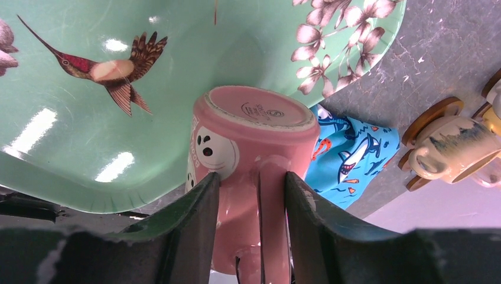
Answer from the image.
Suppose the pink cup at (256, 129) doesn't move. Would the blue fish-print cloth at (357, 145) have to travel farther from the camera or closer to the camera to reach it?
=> closer
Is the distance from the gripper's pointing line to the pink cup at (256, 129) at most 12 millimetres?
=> no
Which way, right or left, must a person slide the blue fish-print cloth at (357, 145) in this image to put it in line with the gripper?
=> left
